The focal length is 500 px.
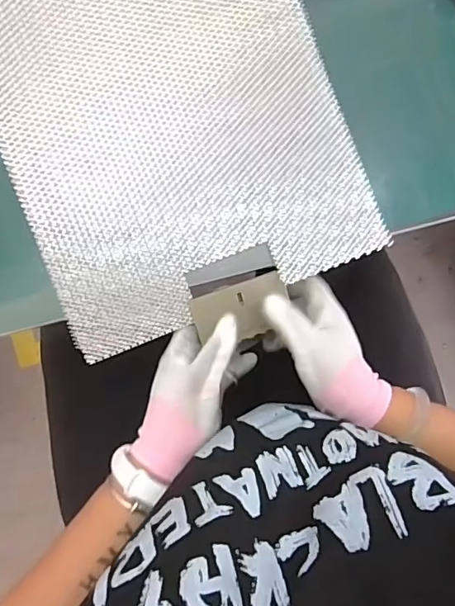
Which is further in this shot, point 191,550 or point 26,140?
point 26,140

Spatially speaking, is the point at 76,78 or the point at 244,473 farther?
the point at 76,78

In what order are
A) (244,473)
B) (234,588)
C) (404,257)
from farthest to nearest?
(404,257), (244,473), (234,588)

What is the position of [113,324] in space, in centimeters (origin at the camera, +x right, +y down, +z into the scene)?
(-9.4, 1.8, 41.2)

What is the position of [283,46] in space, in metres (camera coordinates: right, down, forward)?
(0.047, -0.216, 0.417)

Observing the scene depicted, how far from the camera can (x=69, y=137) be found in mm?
412

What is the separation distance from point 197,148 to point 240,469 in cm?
25.9

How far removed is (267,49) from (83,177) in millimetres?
189

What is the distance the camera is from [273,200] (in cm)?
42.3

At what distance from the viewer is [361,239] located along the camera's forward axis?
423 millimetres

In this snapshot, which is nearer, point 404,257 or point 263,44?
point 263,44

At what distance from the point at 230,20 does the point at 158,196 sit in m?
0.163

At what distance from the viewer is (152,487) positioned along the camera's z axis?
0.365 meters

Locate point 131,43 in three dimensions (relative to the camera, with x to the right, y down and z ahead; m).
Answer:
(-0.081, -0.220, 0.423)

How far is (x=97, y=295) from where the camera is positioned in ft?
1.343

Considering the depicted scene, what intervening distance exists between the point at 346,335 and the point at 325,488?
15.7cm

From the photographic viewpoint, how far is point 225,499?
304mm

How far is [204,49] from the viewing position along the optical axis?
1.399 ft

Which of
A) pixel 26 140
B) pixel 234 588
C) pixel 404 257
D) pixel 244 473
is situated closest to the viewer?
pixel 234 588

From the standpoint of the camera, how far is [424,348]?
2.002ft

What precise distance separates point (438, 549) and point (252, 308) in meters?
0.230

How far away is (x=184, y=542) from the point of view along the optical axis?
280 mm

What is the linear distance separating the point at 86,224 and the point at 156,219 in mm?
56
